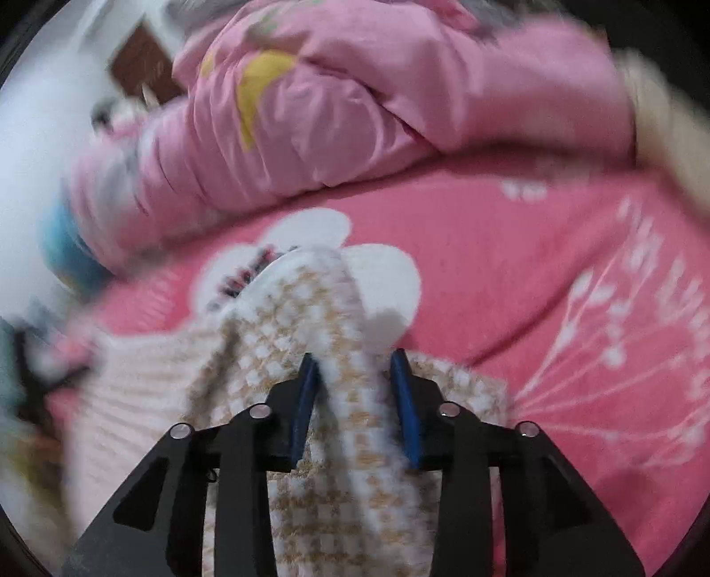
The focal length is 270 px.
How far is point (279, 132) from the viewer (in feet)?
0.78

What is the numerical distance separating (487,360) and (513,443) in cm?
6.9

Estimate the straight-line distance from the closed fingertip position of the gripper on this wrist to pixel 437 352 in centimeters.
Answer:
4.7

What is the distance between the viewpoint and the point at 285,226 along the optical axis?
0.932ft

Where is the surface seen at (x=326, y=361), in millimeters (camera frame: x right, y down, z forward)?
(-11, 29, 115)

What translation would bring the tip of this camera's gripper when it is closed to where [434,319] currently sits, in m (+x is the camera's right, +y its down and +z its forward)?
(0.047, -0.022, 0.024)

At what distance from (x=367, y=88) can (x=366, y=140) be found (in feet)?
0.19

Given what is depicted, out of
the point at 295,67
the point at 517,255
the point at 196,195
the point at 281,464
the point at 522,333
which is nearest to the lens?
the point at 281,464

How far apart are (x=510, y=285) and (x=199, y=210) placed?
378 mm

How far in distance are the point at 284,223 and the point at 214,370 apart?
7.50 inches

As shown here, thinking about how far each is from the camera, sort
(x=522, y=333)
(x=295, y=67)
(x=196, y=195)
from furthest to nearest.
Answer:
(x=196, y=195) > (x=295, y=67) > (x=522, y=333)

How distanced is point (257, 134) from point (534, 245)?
0.902ft

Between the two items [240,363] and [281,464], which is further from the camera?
[240,363]

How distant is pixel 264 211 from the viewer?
331 mm

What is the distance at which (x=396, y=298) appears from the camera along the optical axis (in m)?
0.17

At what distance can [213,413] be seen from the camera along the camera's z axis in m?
0.14

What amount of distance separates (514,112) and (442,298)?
0.550 ft

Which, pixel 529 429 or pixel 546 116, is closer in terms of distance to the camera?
pixel 529 429

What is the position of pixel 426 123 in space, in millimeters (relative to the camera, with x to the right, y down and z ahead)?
(67, -153, 203)

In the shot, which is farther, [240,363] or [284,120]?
[284,120]

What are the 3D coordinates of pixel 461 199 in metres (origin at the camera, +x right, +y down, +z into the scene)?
(0.092, -0.079, 0.205)

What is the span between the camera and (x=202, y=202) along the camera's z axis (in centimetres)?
32.0

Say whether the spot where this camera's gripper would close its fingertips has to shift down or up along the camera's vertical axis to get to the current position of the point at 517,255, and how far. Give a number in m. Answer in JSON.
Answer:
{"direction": "up", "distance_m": 0.062}

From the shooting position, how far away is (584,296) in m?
0.12

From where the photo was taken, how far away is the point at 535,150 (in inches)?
7.70

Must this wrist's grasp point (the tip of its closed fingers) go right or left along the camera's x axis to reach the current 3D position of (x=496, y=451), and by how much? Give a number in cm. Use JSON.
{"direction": "right", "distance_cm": 4.0}

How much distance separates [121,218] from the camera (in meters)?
0.32
